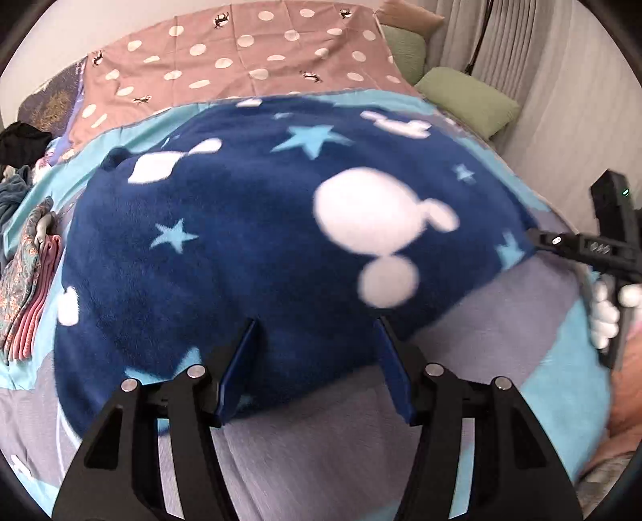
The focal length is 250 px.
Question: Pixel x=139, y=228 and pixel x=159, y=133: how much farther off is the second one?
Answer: 35.6 cm

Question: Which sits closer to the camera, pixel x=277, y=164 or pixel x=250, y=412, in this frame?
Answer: Pixel x=250, y=412

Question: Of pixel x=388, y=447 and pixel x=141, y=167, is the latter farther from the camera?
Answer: Yes

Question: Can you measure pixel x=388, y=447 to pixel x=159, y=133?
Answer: 70.5 cm

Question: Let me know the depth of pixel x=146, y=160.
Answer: 14.5 cm

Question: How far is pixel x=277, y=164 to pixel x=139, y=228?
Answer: 8.9 cm

